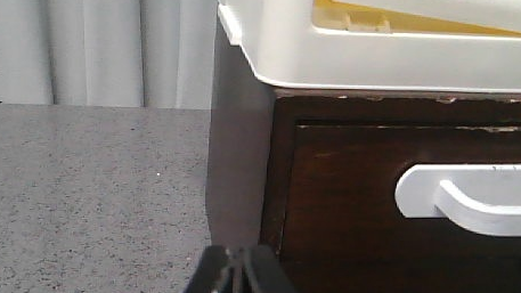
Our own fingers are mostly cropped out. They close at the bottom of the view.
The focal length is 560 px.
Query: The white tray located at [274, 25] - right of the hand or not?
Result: Yes.
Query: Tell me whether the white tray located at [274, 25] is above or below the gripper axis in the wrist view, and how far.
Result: 0.9 inches up.
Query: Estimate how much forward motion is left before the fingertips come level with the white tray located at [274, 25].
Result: 6.9 inches.
